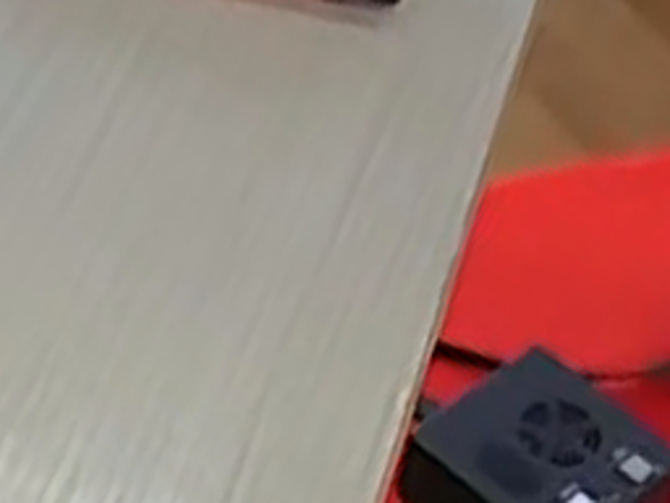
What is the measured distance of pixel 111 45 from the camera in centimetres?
45.6

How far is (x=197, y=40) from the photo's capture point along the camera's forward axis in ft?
1.500

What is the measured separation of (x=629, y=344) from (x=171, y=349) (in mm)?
524

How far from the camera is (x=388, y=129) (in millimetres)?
436

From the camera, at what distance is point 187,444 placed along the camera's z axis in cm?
36.9

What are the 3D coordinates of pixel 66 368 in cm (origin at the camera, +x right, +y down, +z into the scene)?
(-5.4, 2.3, 38.3)

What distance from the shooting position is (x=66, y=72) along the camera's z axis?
0.448 m

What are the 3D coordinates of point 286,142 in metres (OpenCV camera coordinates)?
(-0.011, -0.025, 0.436)

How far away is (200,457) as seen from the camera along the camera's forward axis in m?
0.368

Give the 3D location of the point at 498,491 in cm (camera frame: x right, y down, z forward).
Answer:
(5.6, 8.2, 65.4)

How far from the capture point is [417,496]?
0.684 meters

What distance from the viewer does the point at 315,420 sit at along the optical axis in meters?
0.375

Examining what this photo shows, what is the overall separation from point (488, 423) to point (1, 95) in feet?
0.929

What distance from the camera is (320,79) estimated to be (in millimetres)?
445
